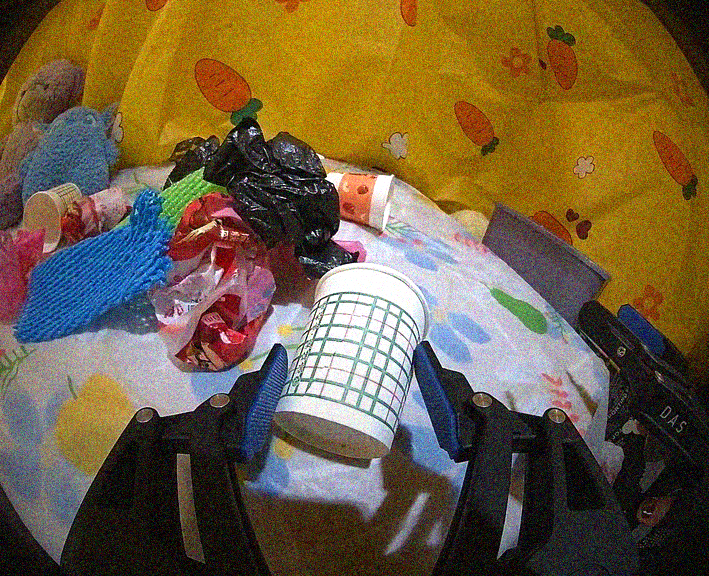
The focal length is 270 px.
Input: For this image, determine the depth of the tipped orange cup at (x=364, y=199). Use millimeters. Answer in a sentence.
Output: It's about 296 mm away.
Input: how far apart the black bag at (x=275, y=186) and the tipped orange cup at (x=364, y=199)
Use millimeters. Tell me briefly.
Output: ~166 mm
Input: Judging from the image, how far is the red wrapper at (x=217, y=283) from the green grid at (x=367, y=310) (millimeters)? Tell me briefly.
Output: 77 mm
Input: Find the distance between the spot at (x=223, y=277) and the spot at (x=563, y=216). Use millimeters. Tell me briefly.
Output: Estimated: 686 mm.
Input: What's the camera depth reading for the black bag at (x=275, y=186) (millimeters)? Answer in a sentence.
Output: It's about 145 mm away.
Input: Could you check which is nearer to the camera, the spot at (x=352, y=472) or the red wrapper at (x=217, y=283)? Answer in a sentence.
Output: The closer one is the spot at (x=352, y=472).
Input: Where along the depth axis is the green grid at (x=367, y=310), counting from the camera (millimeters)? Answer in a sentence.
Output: The camera is 113 mm from the green grid at (x=367, y=310).
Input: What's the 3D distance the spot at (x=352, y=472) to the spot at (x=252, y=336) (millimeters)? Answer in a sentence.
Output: My estimate is 93 mm.
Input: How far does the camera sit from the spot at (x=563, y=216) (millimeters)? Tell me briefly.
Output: 479 mm, roughly.
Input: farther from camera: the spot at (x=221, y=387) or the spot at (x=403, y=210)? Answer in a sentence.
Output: The spot at (x=403, y=210) lies farther out.
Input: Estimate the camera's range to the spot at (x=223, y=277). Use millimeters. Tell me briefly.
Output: Maybe 129 mm.
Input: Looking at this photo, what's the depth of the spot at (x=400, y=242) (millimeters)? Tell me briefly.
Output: Looks like 320 mm.
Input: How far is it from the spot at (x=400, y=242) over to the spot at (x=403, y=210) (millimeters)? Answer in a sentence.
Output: It's about 97 mm.
